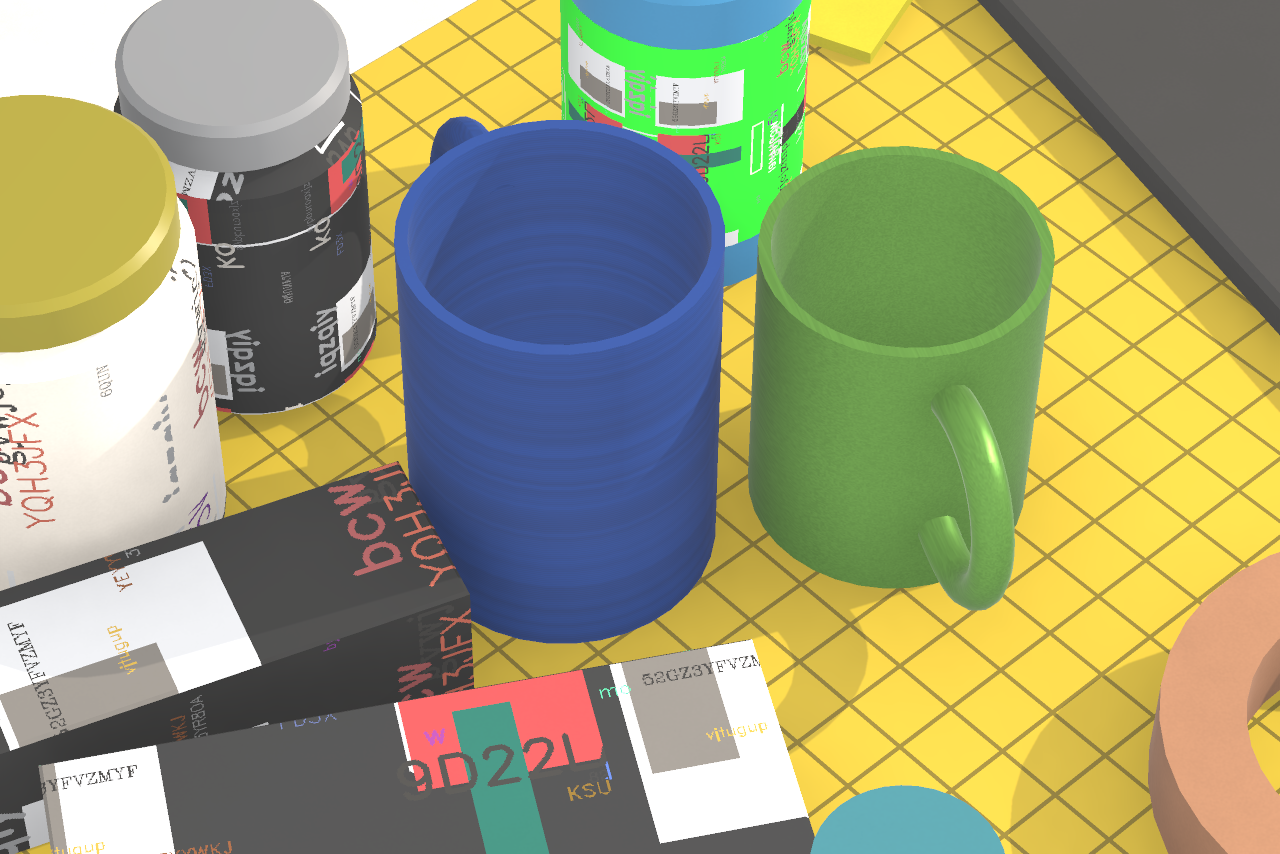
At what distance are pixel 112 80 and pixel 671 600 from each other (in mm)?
1345

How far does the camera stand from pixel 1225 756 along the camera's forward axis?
82.4cm

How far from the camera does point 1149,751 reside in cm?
85.4

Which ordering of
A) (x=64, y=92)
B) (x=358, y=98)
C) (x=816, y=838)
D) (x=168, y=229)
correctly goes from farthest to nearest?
(x=64, y=92) > (x=358, y=98) > (x=168, y=229) > (x=816, y=838)

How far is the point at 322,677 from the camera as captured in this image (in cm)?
83.5

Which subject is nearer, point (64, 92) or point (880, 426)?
point (880, 426)

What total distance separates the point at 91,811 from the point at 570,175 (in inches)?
7.45

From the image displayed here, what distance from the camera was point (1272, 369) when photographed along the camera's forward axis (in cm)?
93.7

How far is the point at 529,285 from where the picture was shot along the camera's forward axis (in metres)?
0.885

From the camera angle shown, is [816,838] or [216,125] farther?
[216,125]

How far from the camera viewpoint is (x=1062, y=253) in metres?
0.964

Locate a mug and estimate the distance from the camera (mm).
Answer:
(563,433), 819 mm

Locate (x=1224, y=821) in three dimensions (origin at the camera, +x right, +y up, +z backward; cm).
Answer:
(13.0, -8.8, -81.2)

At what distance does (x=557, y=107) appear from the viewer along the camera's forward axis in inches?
39.39

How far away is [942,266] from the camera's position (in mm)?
895

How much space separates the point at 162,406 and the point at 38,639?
0.197ft

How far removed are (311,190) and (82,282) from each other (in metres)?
0.085

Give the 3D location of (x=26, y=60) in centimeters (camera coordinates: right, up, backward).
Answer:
(-36.6, 21.9, -217.4)
